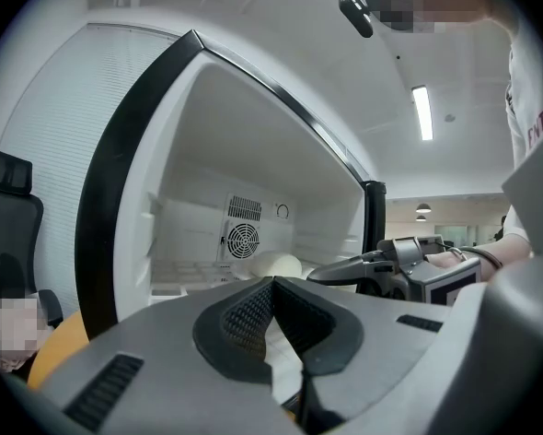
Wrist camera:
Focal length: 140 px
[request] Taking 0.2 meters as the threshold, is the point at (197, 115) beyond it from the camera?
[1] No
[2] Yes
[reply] [1] No
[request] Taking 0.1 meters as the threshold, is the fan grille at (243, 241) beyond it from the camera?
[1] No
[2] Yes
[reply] [2] Yes
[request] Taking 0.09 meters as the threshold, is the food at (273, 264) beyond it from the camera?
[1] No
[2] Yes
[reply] [2] Yes
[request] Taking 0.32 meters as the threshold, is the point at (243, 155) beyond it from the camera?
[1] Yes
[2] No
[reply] [2] No
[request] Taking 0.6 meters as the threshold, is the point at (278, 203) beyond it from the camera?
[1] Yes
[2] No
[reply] [2] No
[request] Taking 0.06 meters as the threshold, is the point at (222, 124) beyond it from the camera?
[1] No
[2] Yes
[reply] [2] Yes
